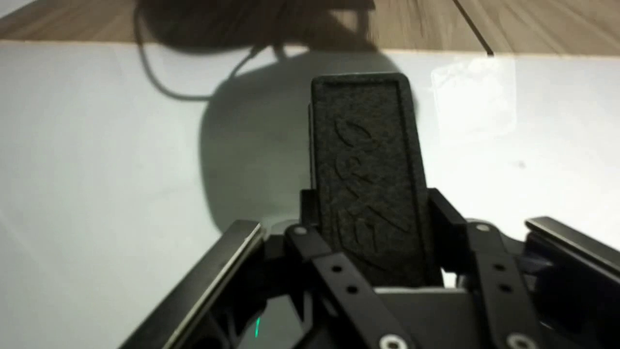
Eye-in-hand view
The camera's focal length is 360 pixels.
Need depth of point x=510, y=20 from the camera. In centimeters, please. 62.7 cm or so.
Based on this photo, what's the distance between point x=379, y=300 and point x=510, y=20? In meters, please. My estimate is 0.710 m.
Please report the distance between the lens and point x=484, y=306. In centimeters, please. About 7.9 cm.
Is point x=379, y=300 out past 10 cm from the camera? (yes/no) no
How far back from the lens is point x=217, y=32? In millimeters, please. It's roughly 619 mm from the lens.
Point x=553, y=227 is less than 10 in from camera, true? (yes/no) yes
